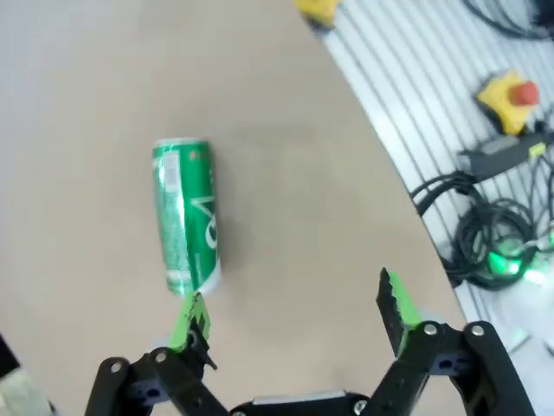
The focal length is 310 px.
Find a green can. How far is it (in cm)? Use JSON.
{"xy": [182, 160], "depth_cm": 24.6}
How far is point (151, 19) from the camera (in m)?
0.27
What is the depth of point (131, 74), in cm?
28.4
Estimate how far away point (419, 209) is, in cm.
43.0
